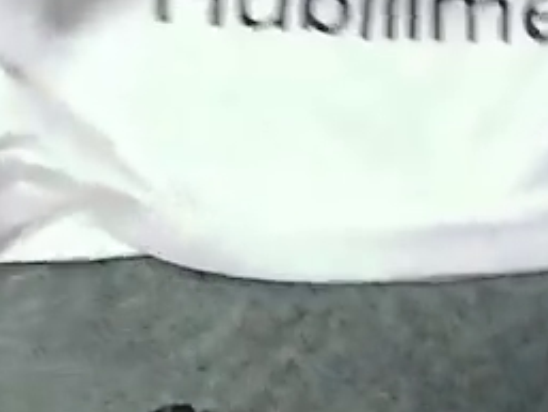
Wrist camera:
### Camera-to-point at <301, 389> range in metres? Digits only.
0.236

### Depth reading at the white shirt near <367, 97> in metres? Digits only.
0.238

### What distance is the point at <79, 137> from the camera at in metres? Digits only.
0.231

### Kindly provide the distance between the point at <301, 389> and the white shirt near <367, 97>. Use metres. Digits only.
0.073

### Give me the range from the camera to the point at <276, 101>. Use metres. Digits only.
0.236

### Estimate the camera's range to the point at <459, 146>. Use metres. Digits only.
0.239

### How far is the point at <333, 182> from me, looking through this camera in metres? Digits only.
0.237

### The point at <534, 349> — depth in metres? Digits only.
0.242

